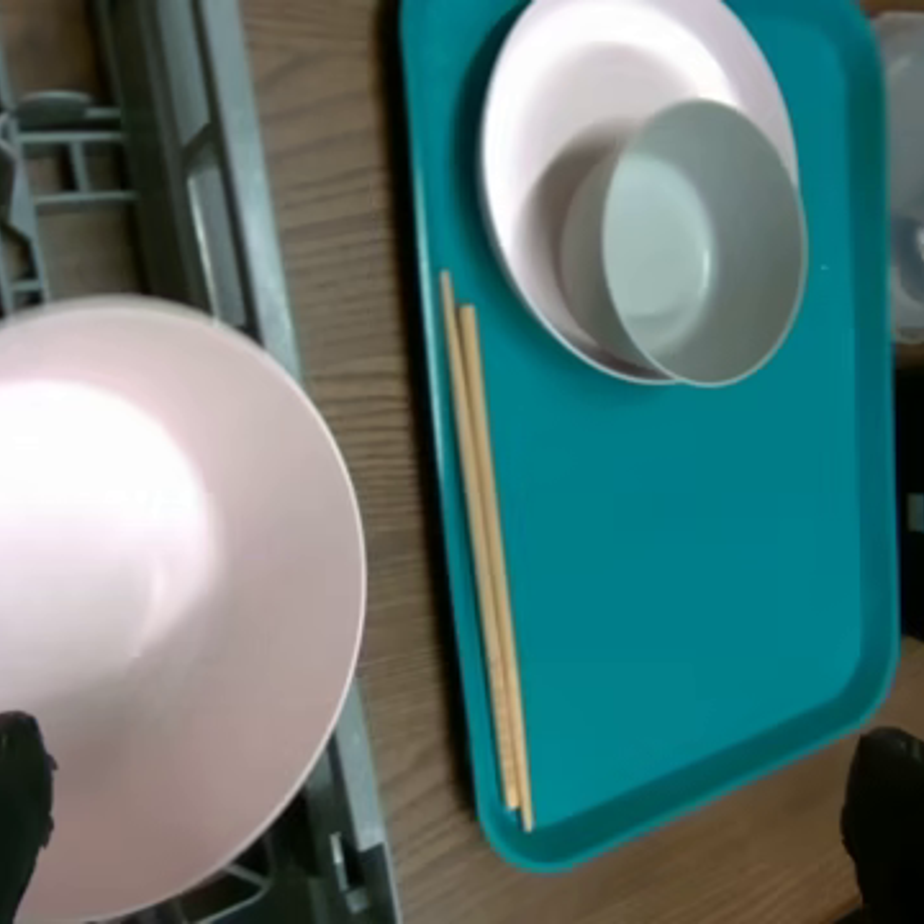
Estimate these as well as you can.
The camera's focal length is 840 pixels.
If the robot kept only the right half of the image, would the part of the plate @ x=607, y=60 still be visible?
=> yes
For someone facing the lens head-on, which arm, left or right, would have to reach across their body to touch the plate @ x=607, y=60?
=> right
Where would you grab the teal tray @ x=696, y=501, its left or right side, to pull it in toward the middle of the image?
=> left
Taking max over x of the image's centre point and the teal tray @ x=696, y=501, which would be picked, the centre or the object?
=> the object
